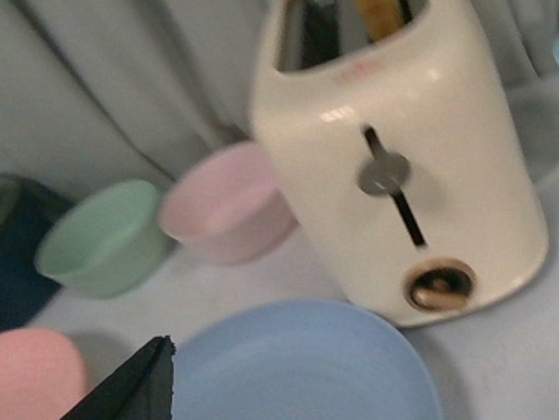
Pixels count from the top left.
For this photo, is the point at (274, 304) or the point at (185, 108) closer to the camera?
point at (274, 304)
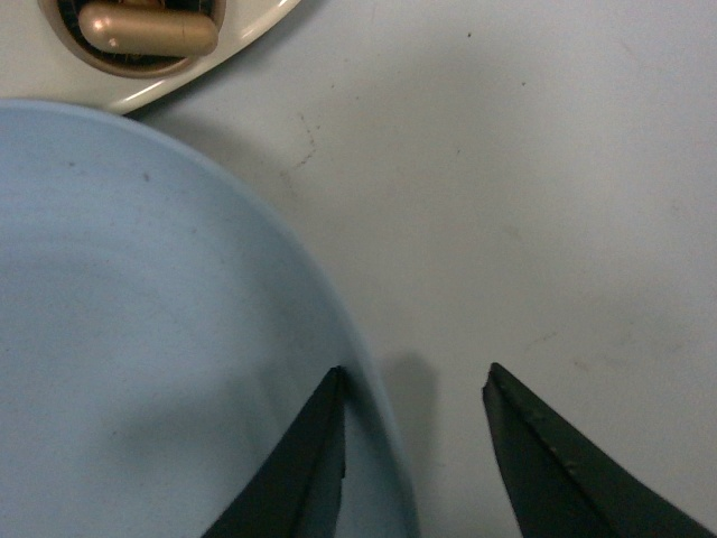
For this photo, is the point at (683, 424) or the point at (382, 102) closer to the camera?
point at (683, 424)
